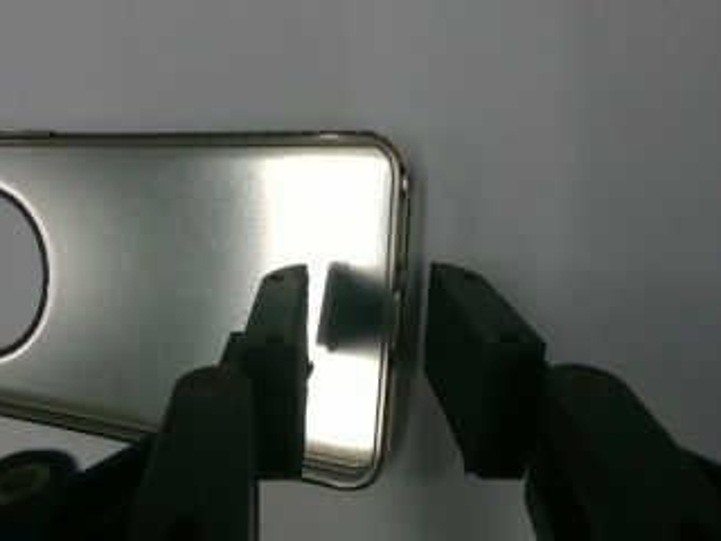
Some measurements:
Q1. Is the bare white table at (x=643, y=136) less than 6 centimeters out from the lens? (yes/no)
A1. no

Q2. Which is further off, the spot at pixel (x=294, y=327) or the phone case at (x=156, y=296)? Reply in plain English.
A2. Probably the phone case at (x=156, y=296).

Q3. I'd like to know which is nearer the camera: the spot at pixel (x=179, y=422) or the spot at pixel (x=147, y=111). Reply in plain English.
A3. That would be the spot at pixel (x=179, y=422).

